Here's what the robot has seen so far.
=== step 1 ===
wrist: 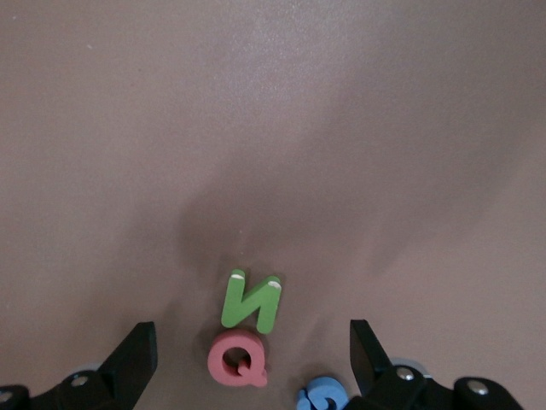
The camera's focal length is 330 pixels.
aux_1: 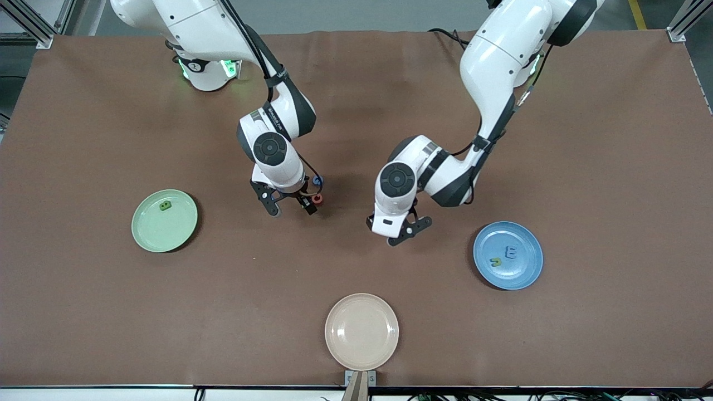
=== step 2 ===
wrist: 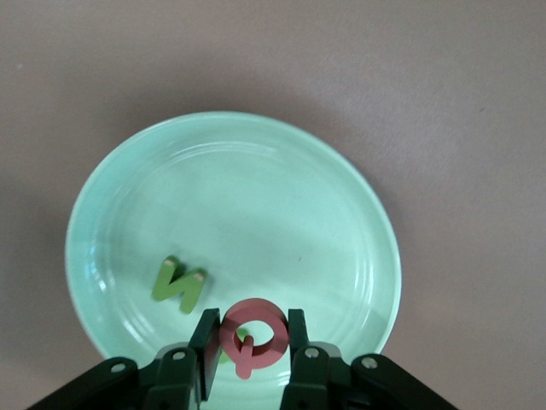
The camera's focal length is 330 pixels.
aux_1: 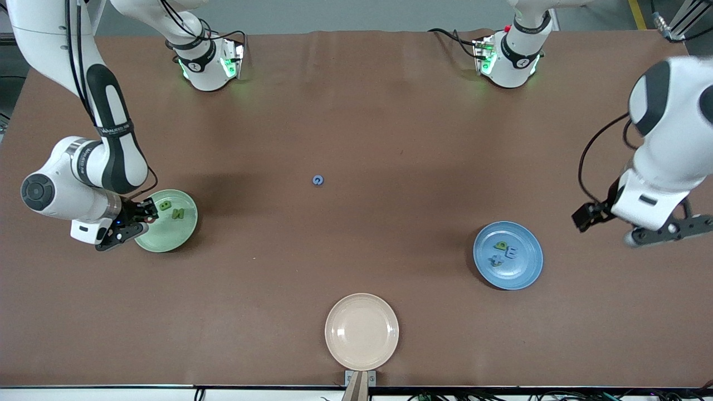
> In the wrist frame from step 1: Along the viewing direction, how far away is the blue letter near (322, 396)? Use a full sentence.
By my estimate, the blue letter near (322, 396) is 7.7 inches from the camera.
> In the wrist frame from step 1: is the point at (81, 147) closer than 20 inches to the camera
yes
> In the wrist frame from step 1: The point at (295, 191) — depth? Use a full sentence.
Along the camera's viewing axis, the point at (295, 191) is 7.1 inches out.
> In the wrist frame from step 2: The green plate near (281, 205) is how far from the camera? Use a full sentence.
By my estimate, the green plate near (281, 205) is 7.9 inches from the camera.
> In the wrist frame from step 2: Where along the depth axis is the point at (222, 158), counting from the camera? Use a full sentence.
In camera coordinates, the point at (222, 158) has a depth of 7.7 inches.
